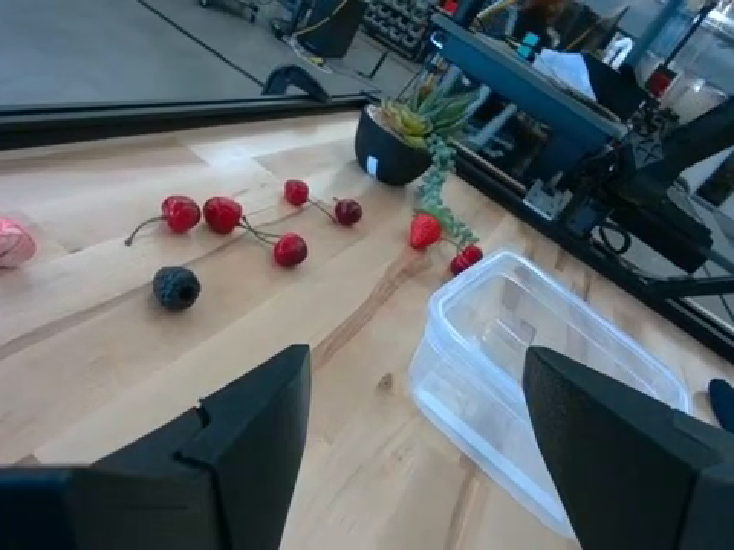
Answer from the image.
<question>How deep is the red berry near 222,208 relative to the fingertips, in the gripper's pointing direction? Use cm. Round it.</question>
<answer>roughly 24 cm</answer>
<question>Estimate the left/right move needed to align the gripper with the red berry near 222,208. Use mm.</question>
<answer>left 117 mm</answer>
